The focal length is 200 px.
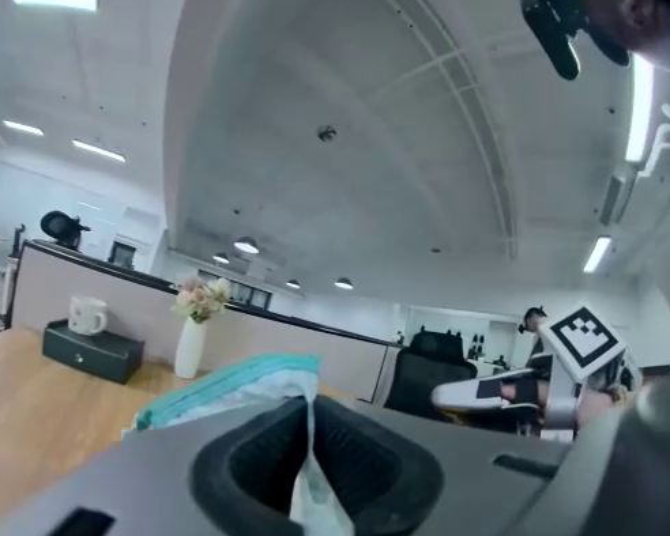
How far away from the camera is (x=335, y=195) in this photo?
12.668 feet

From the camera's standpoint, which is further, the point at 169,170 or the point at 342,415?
the point at 169,170

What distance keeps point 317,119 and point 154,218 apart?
13.238 feet

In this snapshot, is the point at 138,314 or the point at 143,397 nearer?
the point at 143,397

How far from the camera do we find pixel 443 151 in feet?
8.373

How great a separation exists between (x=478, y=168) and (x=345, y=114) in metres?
1.958

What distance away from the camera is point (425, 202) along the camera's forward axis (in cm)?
356.8

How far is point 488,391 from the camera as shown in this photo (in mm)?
148

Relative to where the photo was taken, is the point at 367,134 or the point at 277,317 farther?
the point at 367,134

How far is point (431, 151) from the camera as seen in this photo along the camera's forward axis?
2.620m

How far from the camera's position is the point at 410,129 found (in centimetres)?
240.3

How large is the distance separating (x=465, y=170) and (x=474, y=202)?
2.407ft

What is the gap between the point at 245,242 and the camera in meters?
4.011

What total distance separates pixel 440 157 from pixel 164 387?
3.520 meters

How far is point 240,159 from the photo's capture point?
10.523 feet

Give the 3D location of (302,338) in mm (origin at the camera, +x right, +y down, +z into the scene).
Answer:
(-137, 307, 851)

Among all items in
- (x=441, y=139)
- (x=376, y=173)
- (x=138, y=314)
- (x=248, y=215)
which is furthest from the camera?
(x=248, y=215)

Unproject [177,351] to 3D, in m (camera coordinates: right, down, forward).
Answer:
(-0.456, 0.235, 0.459)

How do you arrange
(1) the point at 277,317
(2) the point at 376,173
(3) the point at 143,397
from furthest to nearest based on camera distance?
(2) the point at 376,173 → (1) the point at 277,317 → (3) the point at 143,397

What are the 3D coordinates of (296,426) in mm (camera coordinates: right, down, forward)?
(-18, 79, 82)

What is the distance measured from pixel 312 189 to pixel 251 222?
7.041 ft

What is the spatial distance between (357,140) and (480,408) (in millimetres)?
3238

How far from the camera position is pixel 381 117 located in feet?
7.658
